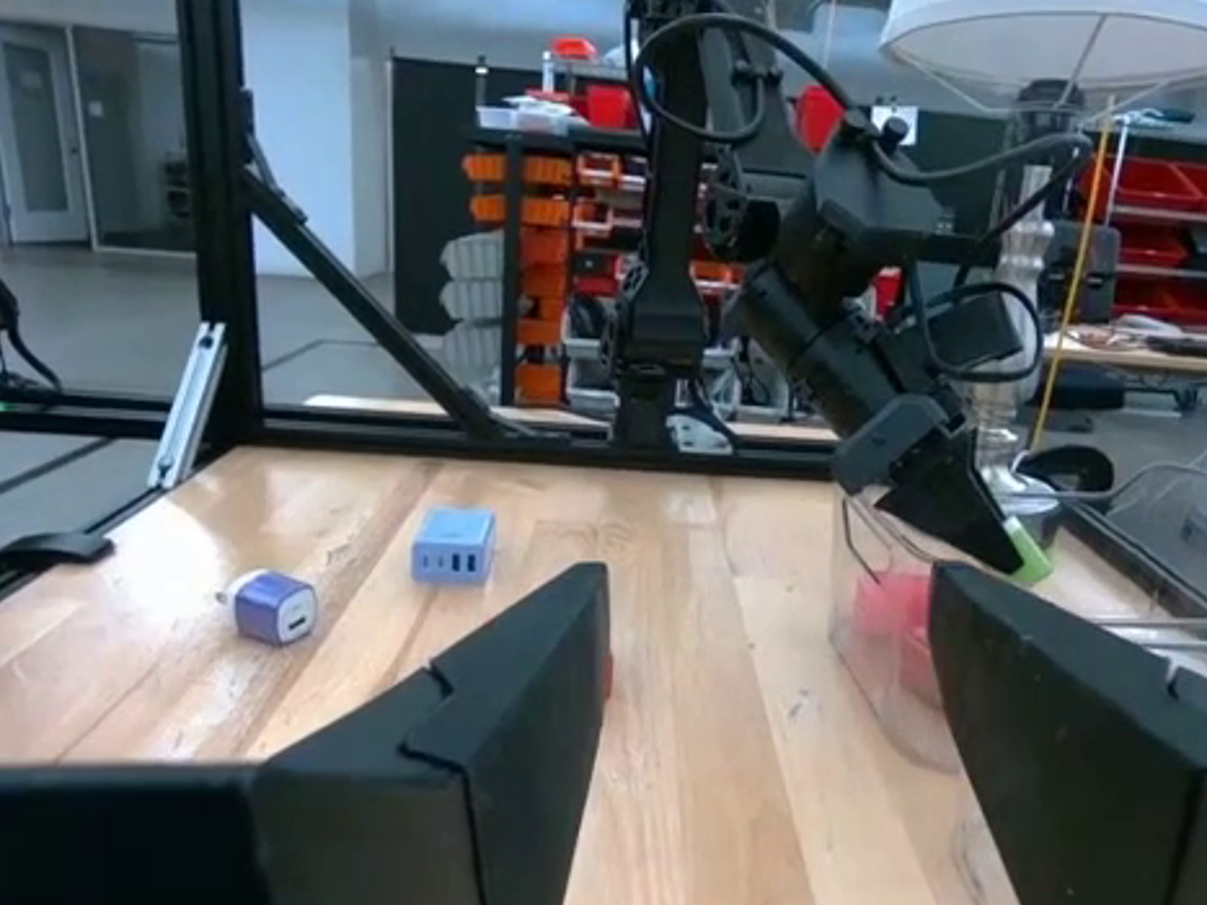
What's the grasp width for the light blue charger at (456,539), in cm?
4.7 cm.
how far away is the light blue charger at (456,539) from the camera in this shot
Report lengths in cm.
52.0 cm.
